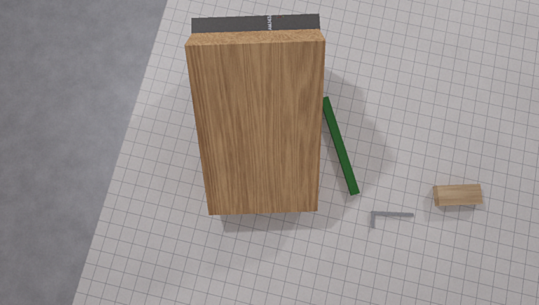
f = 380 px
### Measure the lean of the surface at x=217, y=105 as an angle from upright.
around 49 deg

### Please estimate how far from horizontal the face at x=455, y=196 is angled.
around 0 deg

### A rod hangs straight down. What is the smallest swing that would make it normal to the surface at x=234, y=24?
around 0 deg

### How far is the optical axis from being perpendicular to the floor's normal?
around 80 deg

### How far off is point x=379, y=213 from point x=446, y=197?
around 8.0cm

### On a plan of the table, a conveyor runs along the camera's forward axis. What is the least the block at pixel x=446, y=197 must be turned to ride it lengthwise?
around 88 deg

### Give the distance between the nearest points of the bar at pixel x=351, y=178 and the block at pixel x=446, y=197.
around 9.0cm

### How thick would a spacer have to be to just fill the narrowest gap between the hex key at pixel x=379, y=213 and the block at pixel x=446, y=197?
around 2.9cm

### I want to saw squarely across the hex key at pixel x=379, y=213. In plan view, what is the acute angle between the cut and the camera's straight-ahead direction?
around 3 deg

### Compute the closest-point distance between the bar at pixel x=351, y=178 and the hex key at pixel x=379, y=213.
around 2.4cm

